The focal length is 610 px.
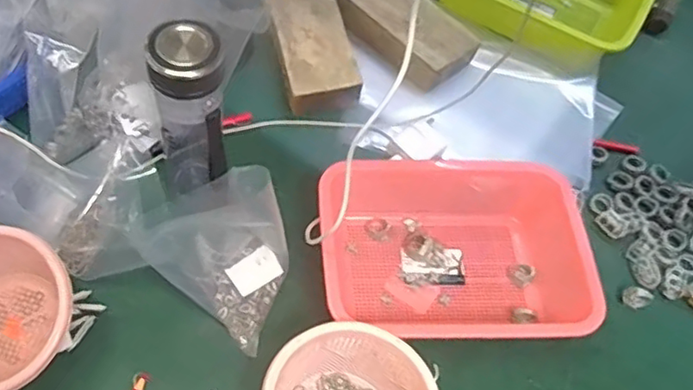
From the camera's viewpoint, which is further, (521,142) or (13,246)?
(521,142)

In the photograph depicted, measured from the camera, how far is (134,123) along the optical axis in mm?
654

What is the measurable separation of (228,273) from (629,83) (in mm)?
809

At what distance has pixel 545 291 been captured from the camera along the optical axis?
0.659 m

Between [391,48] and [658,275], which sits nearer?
[658,275]

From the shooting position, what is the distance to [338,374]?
1.922 feet

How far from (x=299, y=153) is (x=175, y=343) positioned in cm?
28.4

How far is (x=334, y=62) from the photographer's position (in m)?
0.753

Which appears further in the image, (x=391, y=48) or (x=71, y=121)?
(x=391, y=48)

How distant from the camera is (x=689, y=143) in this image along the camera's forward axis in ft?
3.421

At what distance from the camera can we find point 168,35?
1.683 ft

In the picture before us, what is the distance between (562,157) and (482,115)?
0.107m

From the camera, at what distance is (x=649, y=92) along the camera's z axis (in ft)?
3.550

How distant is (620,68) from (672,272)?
50.5cm

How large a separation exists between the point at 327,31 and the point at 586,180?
35.5cm

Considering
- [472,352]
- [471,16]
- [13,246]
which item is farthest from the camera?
[471,16]

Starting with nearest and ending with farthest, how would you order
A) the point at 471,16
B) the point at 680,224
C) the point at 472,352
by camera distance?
1. the point at 472,352
2. the point at 680,224
3. the point at 471,16

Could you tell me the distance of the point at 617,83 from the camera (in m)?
1.104

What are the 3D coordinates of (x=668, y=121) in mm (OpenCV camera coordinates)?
(510, -113, 1066)

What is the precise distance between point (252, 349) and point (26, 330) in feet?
0.730

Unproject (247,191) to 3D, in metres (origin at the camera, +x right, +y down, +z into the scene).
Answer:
(-0.084, -0.002, 0.501)

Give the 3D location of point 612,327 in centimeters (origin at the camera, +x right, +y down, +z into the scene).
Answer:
(27.0, 13.9, 65.5)

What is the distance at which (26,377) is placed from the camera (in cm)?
47.0
